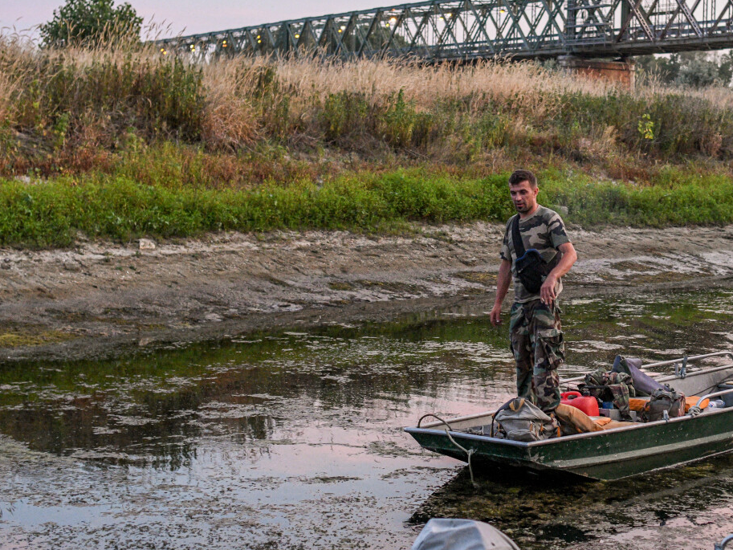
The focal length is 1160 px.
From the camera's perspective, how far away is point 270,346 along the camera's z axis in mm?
13596

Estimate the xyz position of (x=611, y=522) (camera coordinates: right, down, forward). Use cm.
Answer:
(160, 162, 751)

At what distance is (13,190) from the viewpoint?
16.1 meters

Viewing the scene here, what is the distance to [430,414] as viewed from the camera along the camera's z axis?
27.1 ft

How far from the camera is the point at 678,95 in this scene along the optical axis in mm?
30285

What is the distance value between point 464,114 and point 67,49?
8.18m

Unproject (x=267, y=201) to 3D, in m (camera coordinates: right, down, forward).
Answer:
(-1.51, -1.14, 18.40)

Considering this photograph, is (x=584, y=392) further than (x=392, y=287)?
No

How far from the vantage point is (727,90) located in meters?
33.8

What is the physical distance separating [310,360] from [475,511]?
17.4 ft

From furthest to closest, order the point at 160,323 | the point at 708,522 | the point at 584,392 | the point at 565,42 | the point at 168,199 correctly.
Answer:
1. the point at 565,42
2. the point at 168,199
3. the point at 160,323
4. the point at 584,392
5. the point at 708,522

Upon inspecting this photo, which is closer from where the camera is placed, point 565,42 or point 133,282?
point 133,282

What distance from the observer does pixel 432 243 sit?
19372mm

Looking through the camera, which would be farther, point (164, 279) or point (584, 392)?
point (164, 279)

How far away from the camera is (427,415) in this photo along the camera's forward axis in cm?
790

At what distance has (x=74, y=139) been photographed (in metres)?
19.6

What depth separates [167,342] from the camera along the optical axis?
1381 cm

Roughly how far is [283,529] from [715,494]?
309cm

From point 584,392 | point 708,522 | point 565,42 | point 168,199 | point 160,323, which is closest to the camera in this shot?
point 708,522

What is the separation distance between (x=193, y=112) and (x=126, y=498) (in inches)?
541

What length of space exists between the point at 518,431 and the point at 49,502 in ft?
10.2

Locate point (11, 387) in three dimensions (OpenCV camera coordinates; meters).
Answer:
(-3.28, 1.05, 11.46)

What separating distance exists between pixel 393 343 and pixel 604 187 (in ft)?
33.7
